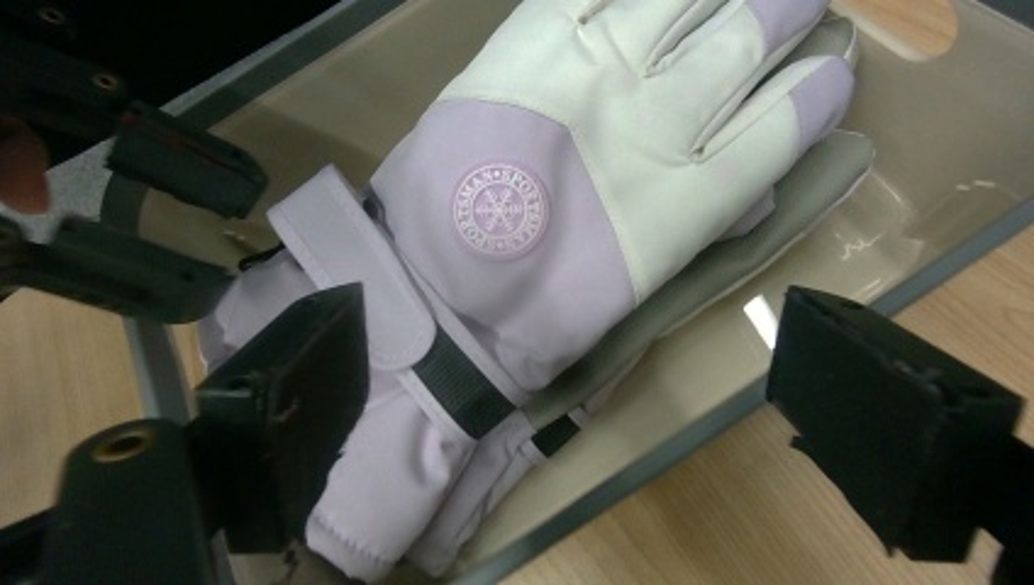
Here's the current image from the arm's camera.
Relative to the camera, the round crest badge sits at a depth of 16 centimetres.
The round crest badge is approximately 3 centimetres in width.
